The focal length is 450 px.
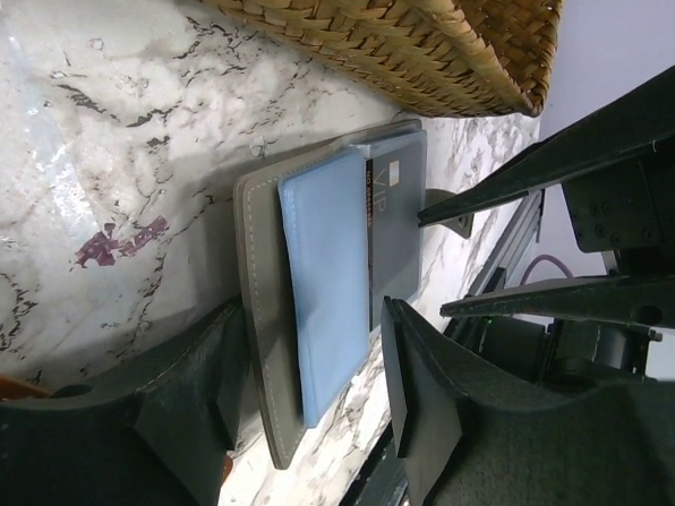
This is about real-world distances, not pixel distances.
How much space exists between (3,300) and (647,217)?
0.217m

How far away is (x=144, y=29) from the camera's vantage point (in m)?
0.106

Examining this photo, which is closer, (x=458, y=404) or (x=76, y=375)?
(x=458, y=404)

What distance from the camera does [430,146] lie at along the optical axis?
27.6 centimetres

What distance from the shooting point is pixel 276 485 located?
0.197 meters

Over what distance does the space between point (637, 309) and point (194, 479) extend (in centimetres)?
15.9

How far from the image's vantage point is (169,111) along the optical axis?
11.6cm

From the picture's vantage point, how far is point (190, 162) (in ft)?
0.411

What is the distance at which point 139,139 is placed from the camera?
111 mm

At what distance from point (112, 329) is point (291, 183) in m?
0.064

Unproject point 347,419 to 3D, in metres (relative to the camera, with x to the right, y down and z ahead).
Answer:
(0.005, 0.092, 0.246)

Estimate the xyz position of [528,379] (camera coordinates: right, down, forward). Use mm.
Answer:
(176, 117, 407)

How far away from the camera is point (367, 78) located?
162mm

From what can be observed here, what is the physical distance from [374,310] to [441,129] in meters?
0.136

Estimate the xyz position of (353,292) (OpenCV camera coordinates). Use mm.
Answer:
(7, 17, 186)

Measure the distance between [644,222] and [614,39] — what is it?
1.533ft

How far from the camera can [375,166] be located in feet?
0.625

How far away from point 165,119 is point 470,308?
0.480 feet

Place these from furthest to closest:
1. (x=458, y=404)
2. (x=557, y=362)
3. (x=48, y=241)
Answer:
(x=557, y=362)
(x=48, y=241)
(x=458, y=404)

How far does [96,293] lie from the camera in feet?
0.357

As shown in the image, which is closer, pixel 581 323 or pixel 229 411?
pixel 229 411

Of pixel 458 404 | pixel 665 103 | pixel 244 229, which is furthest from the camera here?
pixel 665 103

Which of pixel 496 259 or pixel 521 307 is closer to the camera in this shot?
pixel 521 307
